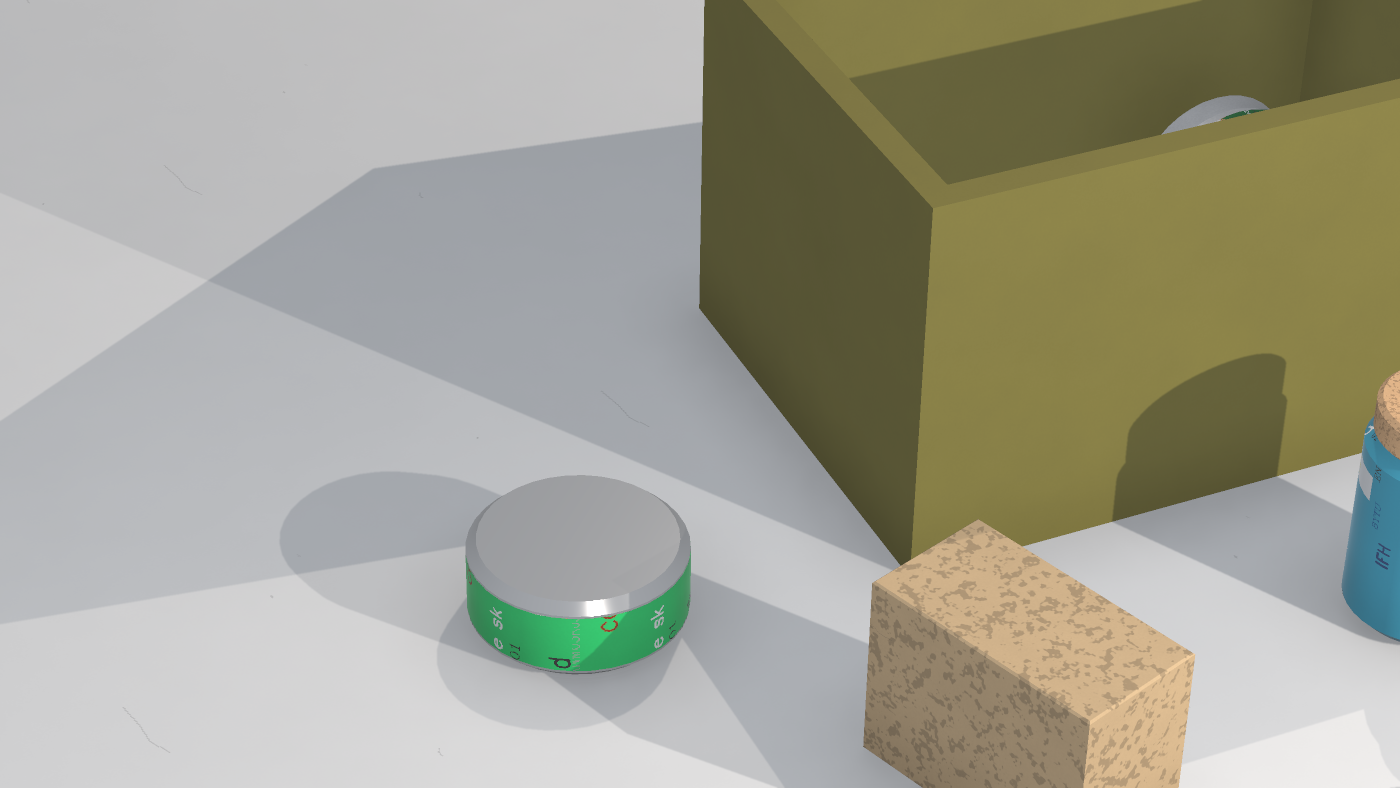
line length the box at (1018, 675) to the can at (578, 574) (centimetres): 19
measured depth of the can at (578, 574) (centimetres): 131
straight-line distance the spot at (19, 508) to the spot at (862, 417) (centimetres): 33
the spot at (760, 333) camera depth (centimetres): 145
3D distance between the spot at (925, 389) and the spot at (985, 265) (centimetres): 5
